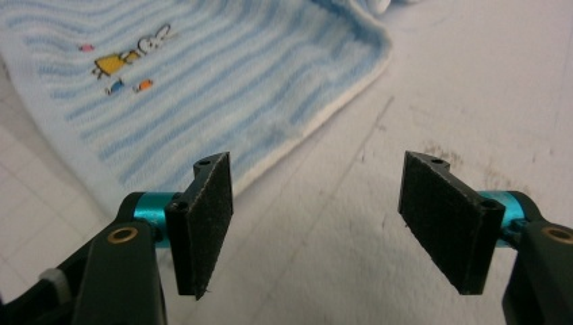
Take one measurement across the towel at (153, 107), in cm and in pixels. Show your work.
Physical size ≈ 17.7 cm
Endpoints: (27, 107), (339, 107)
Apparent size = 339 - 27 = 312 px
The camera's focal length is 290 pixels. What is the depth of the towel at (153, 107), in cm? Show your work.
Distance from the camera = focal length · physical size / apparent size = 290 · 17.7 / 312 = 16.5 cm
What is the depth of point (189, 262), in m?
0.066
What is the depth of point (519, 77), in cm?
16.3
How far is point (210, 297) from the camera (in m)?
0.107
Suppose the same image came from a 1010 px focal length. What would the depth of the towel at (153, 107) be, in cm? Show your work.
Distance from the camera = focal length · physical size / apparent size = 1010 · 17.7 / 312 = 57.3 cm
